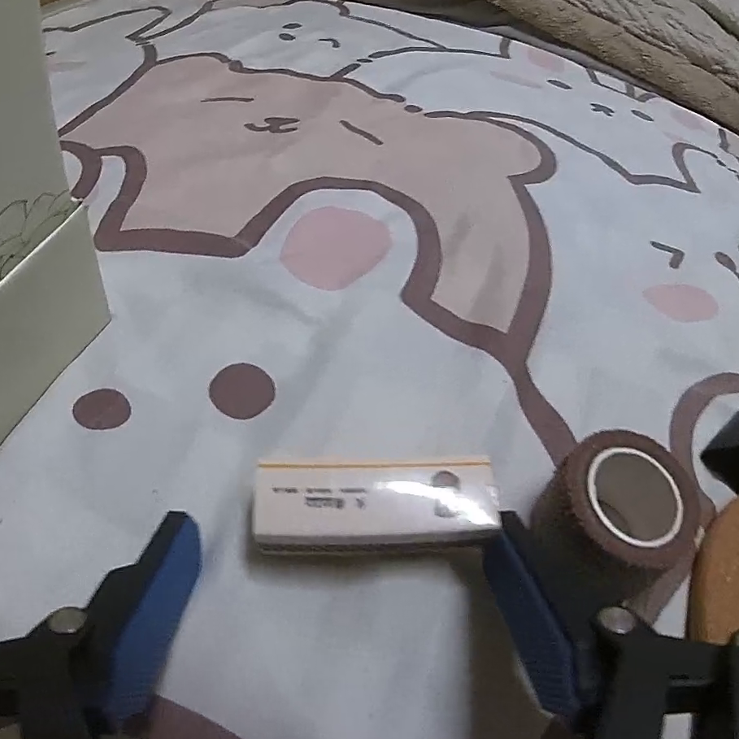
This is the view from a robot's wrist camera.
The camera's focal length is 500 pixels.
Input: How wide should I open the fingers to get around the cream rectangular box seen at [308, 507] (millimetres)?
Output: approximately 20mm
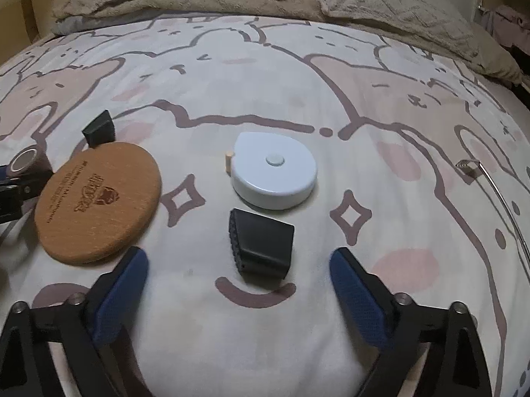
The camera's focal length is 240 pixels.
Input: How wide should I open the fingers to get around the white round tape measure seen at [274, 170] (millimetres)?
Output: approximately 49mm
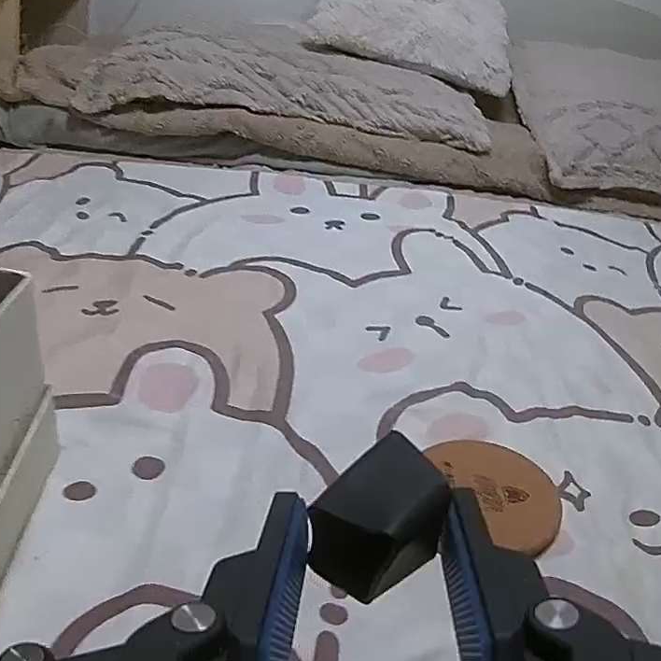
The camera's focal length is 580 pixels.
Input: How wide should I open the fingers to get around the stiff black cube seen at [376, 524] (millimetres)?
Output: approximately 33mm
